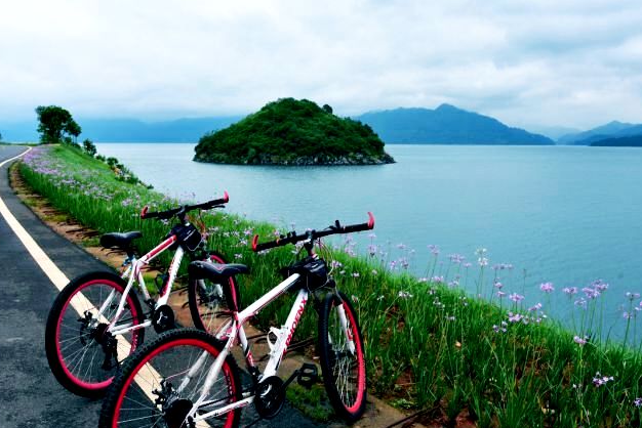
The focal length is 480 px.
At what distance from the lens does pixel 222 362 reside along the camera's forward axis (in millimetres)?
2881

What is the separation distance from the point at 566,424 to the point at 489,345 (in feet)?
4.03

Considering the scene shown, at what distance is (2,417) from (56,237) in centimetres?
717

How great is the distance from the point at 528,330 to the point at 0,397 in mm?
4895

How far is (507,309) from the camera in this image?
247 inches

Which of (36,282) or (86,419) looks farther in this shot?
(36,282)

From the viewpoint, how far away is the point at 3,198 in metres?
16.0

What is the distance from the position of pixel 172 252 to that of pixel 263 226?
3986mm

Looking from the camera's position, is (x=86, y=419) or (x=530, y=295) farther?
(x=530, y=295)

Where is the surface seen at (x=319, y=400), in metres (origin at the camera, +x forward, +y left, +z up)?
(3.93, 0.01, -1.52)

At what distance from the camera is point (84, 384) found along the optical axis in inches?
155

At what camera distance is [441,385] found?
3998mm

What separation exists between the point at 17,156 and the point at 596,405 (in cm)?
4822

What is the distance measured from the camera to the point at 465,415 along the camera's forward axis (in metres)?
3.77

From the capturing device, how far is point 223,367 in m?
3.01

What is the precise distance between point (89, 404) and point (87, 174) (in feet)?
52.8

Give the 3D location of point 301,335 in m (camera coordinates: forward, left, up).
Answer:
(5.04, 0.20, -1.26)

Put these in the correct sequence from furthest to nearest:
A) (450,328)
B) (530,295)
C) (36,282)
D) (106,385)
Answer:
(530,295) → (36,282) → (450,328) → (106,385)

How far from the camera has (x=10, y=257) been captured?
8268 millimetres

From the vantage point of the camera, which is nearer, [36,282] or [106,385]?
[106,385]

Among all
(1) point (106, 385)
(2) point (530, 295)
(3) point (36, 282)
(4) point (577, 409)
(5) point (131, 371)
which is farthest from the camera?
(2) point (530, 295)

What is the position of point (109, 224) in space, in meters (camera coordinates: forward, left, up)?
(10.08, 4.35, -0.22)

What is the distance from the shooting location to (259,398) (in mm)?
3138
